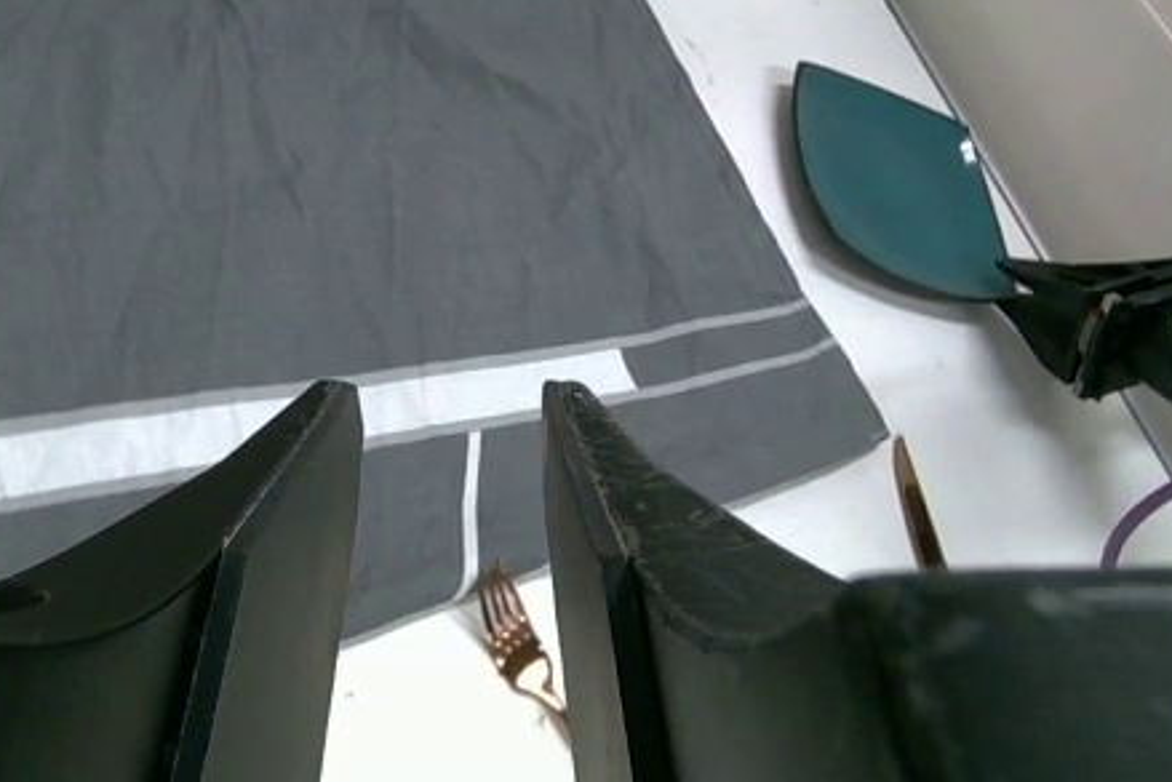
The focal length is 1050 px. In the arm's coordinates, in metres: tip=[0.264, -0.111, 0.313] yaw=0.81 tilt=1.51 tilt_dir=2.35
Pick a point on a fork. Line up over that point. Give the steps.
Fork: pixel (516, 649)
Where the gripper would land: (128, 770)
Offset right in the picture ≈ 0.156 m
Offset up in the picture ≈ 0.061 m
Picture right, in the arm's axes = (cos(yaw), sin(yaw)) = (cos(0.81), sin(0.81)) = (0.689, 0.724)
Picture up, in the arm's axes = (-sin(yaw), cos(yaw)) = (-0.724, 0.689)
Move = offset right × picture right + offset up × picture up = 0.156 × (0.689, 0.724) + 0.061 × (-0.724, 0.689) = (0.063, 0.155) m
New position = tip + move = (0.264, -0.111) + (0.063, 0.155) = (0.327, 0.044) m
Length of the move = √(0.063² + 0.155²) = 0.167 m
Lined up to begin with (within 0.02 m)? 0.167 ≥ 0.02, so no
